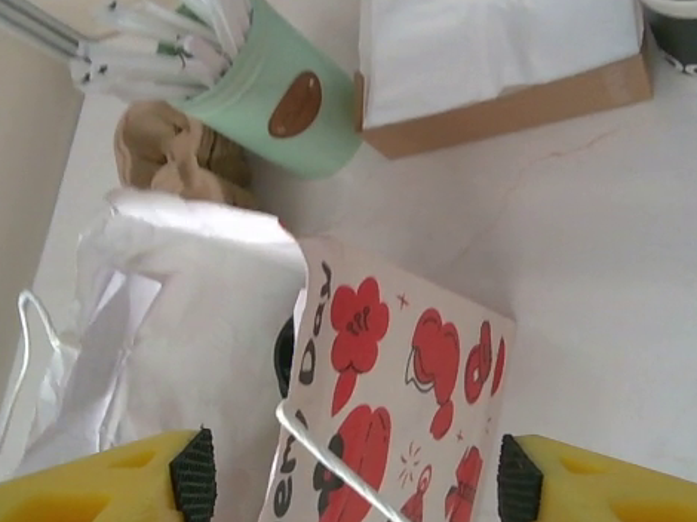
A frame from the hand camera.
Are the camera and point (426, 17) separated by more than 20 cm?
Yes.

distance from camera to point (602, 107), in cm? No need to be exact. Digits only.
40

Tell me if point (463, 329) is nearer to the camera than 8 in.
No.

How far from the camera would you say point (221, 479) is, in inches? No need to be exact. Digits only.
14

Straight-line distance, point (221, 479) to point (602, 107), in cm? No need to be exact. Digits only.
35

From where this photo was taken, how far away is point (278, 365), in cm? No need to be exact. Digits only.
35

